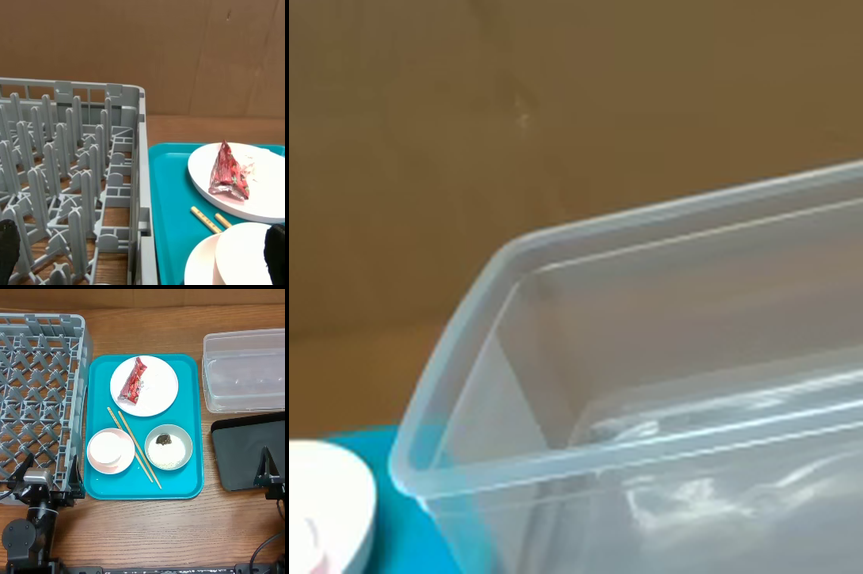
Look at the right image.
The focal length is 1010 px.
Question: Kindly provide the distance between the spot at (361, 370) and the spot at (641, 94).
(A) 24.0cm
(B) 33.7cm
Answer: A

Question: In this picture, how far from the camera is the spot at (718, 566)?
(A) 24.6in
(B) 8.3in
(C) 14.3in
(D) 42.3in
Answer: C

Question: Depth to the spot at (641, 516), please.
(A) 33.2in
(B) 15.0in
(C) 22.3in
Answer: B

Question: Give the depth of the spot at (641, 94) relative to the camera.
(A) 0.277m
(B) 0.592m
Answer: B

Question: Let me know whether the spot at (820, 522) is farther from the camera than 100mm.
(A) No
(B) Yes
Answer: B

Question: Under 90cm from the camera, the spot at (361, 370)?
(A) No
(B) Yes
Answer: B

